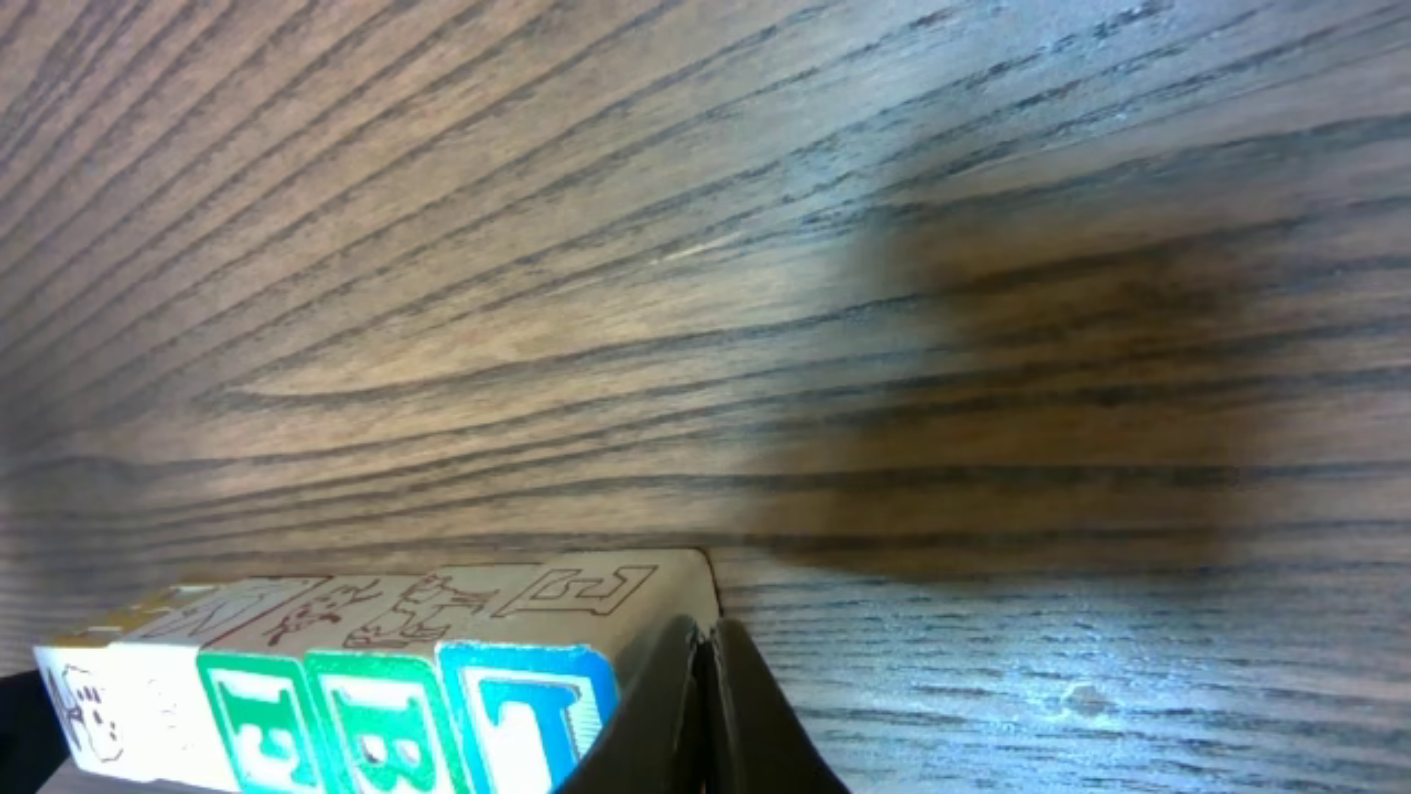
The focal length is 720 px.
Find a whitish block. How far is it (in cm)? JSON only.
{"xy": [536, 673], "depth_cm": 9.2}
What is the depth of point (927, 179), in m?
0.089
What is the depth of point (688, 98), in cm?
9.9
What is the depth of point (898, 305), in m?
0.094
